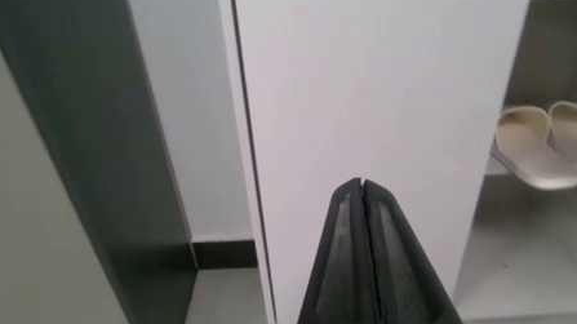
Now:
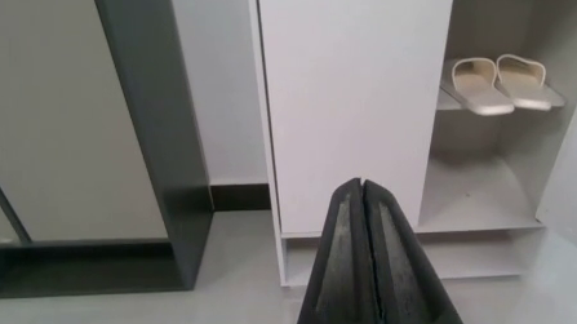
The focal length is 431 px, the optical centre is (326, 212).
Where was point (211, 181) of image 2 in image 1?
[192, 237]
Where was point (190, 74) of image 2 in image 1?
[164, 117]
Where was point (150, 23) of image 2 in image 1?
[103, 67]
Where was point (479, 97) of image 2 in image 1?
[530, 161]
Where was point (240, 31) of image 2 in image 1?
[225, 67]
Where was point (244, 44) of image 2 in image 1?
[230, 82]
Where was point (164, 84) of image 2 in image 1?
[126, 140]
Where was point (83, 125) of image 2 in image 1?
[8, 209]
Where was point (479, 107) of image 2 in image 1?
[534, 178]
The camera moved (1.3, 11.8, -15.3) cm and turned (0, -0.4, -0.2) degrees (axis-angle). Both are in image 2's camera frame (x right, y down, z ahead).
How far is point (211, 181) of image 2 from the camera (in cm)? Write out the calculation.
Match in image 1: (192, 237)
Lens distortion: small
With the camera's turn undone = (192, 237) rotated by (0, 0.4, 0.2) degrees = (195, 236)
Shift in y = 236 - 181 = 55 px
Pixels from centre = 236 - 212 = 24 px
Depth = (focal length × move down - pixels from centre × move ahead) / shift = (431 × 11.8 - 24 × (-15.3)) / 55 = (5085.8 - (-367.2)) / 55 = 5453 / 55 = 99.1 cm
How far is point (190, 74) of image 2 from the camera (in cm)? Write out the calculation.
Match in image 1: (164, 117)
Lens distortion: small
With the camera's turn undone = (164, 117) rotated by (0, 0.4, 0.2) degrees = (168, 117)
Shift in y = 117 - 74 = 43 px
Pixels from centre = 117 - 212 = -95 px
Depth = (focal length × move down - pixels from centre × move ahead) / shift = (431 × 11.8 - (-95) × (-15.3)) / 43 = (5085.8 - 1453.5) / 43 = 3632.3 / 43 = 84.5 cm
